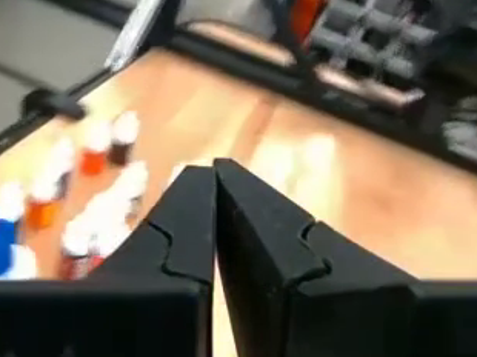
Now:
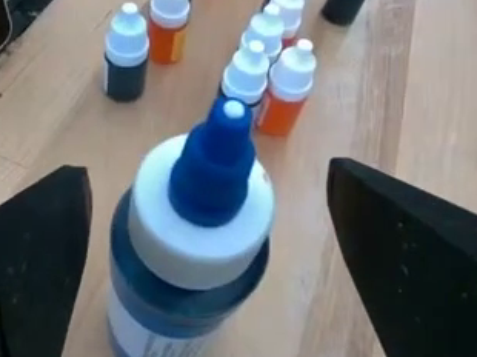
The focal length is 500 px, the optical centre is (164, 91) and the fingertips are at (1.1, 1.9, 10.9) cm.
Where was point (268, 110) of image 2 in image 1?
[93, 263]
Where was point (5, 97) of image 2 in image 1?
out of view
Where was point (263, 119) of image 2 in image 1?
[90, 270]
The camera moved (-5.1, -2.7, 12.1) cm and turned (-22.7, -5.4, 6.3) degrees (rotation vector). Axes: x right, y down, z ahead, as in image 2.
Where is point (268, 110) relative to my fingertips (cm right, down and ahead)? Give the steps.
In image 1: (93, 263)
Lens distortion: small
Without the rotation = (93, 263) rotated by (22.7, 5.4, -6.3) degrees = (151, 62)
Disparity in x = 151 - 268 = -117 px
Pixels from centre = 151 - 164 = -13 px
Depth = (focal length · move right - pixels from centre · move ahead) / disparity = (500 · (-5.1) - (-13) · 12.1) / (-117) = (-2550 - (-157.3)) / (-117) = -2392.7 / (-117) = 20.5 cm
Right of the camera = (x - centre x) · depth / focal length = (268 - 164) · 20.5 / 500 = 4.3 cm
Down from the camera = (y - centre y) · depth / focal length = (110 - 91) · 20.5 / 500 = 0.8 cm
Offset = (right, down, depth) - fingertips = (4.3, 0.8, 20.5) - (1.1, 1.9, 10.9) = (3.2, -1.1, 9.6) cm
If I closed now, would that point be between the fingertips? no
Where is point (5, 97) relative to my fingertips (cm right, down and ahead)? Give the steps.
In image 1: out of view, so can't triangulate
Estimated depth ≈ 22.1 cm
Right of the camera = (x - centre x) · depth / focal length = (5 - 164) · 22.1 / 500 = -7.0 cm
Down from the camera = (y - centre y) · depth / focal length = (97 - 91) · 22.1 / 500 = 0.3 cm
Offset = (right, down, depth) - fingertips = (-7.0, 0.3, 22.1) - (1.1, 1.9, 10.9) = (-8.1, -1.6, 11.2) cm
If I closed now, would that point be between the fingertips? no
